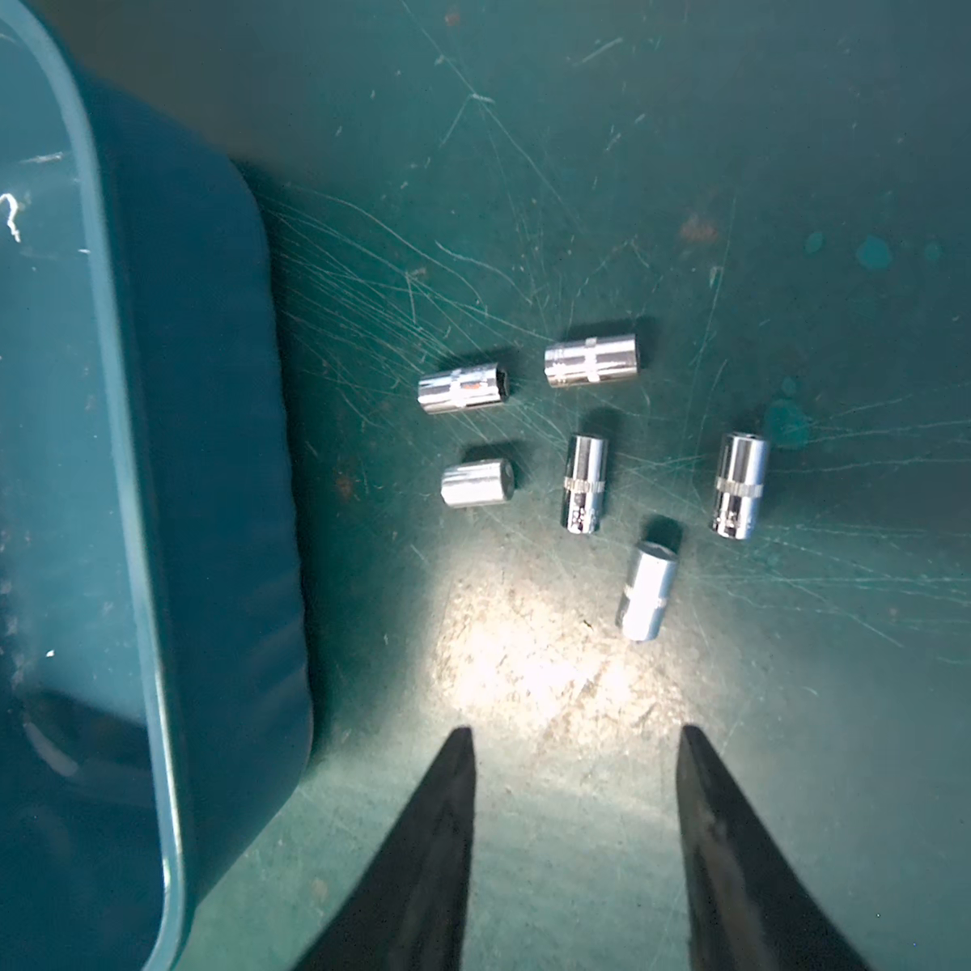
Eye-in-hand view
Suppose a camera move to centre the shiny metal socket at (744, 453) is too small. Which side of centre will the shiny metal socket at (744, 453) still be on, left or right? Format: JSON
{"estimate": "right"}
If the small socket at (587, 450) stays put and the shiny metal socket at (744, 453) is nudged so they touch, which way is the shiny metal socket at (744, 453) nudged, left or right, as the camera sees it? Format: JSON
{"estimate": "left"}
